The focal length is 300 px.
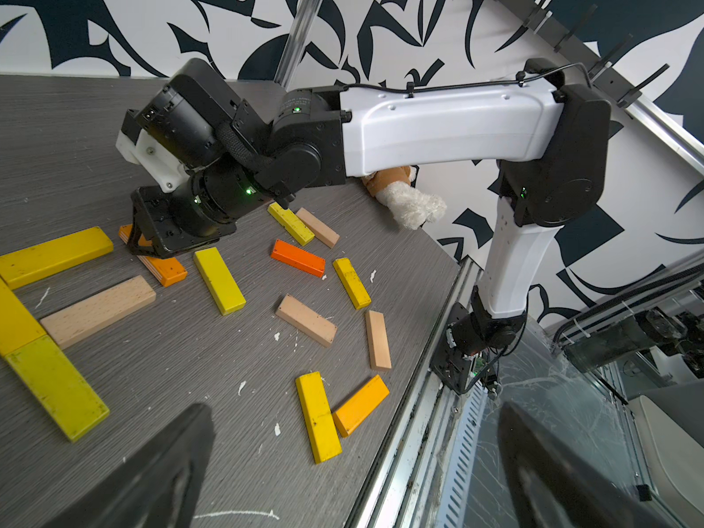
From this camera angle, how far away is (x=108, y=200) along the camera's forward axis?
37.9 centimetres

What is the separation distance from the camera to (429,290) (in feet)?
2.145

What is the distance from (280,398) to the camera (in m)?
0.359

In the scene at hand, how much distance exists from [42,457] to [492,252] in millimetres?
516

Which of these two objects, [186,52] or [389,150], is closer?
[389,150]

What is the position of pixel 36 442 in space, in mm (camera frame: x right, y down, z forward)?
(-254, 134, 238)

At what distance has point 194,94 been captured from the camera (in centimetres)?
21.5

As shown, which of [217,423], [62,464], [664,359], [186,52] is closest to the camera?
[62,464]

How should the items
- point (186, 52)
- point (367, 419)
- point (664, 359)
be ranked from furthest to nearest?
point (664, 359)
point (186, 52)
point (367, 419)

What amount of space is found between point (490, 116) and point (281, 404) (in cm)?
35.6

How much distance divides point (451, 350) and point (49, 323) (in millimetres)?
557

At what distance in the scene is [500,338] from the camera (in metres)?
0.493

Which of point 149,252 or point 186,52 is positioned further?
point 186,52

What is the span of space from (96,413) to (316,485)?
0.730 ft

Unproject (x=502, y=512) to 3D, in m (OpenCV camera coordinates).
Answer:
(0.212, 0.329, 0.432)

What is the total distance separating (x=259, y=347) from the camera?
1.248ft

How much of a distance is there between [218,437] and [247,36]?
2.714 feet

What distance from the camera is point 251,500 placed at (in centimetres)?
29.1

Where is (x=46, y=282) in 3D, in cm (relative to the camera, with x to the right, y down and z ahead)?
(-31.3, 1.7, 29.8)

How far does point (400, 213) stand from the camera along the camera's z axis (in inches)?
26.44

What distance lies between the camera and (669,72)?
20.62 inches

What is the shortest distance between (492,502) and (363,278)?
36.6cm

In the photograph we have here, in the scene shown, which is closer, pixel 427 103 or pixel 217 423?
pixel 427 103
